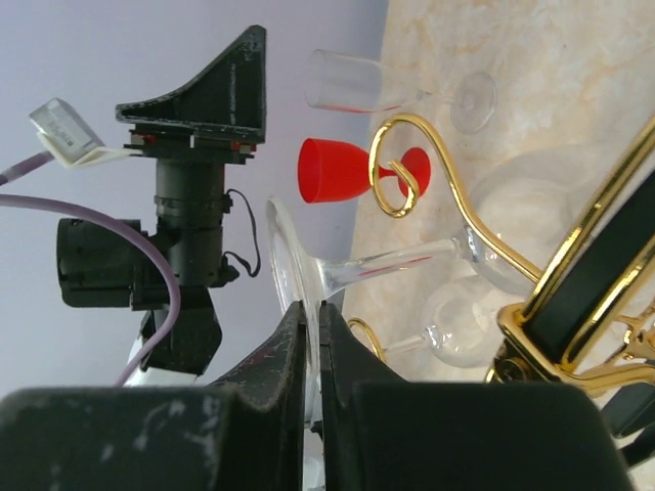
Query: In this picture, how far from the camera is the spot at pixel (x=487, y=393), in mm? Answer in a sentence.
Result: From the viewpoint of this photo, the spot at pixel (x=487, y=393) is 34 millimeters away.
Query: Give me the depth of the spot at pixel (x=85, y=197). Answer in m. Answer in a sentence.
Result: The camera is separated from the spot at pixel (x=85, y=197) by 0.600 meters.
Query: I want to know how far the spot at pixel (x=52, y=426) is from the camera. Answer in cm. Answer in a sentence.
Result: The distance from the camera to the spot at pixel (x=52, y=426) is 3.1 centimeters.
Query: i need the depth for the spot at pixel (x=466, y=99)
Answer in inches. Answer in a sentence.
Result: The depth of the spot at pixel (x=466, y=99) is 19.2 inches.
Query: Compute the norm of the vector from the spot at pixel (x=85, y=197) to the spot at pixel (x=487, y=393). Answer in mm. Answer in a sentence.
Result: Going straight from the spot at pixel (x=85, y=197) to the spot at pixel (x=487, y=393) covers 687 millimeters.
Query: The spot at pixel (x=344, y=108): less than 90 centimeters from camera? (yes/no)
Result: yes
